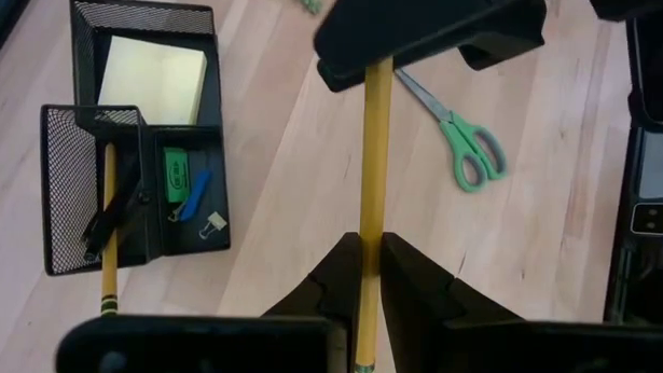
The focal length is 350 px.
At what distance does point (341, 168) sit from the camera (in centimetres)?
36.6

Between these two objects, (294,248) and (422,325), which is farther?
(294,248)

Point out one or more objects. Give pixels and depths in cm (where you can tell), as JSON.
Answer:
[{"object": "little clip", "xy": [212, 221], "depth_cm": 31.6}, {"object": "yellow sticky notes", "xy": [151, 81], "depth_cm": 30.8}, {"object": "black pen", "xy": [119, 210], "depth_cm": 22.7}, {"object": "yellow pencil", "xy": [372, 173], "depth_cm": 9.4}, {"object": "black mesh box", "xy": [54, 151]}]

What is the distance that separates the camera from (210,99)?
333 millimetres

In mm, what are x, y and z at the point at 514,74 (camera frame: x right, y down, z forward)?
(240, -146, 450)

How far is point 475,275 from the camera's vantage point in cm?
39.7

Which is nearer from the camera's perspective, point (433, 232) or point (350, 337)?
point (350, 337)

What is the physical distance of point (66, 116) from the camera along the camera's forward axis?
23.3 centimetres

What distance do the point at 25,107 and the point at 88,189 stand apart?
0.115 metres

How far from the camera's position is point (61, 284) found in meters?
0.285

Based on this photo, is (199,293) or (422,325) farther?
(199,293)

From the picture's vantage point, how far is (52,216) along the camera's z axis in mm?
211

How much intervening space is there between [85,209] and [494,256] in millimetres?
403

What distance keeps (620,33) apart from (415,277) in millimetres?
670

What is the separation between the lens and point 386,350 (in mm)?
356

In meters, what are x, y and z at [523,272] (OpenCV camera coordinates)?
(0.233, 0.104, 0.418)

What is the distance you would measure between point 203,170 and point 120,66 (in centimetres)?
11.6

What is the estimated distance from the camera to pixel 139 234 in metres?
0.228
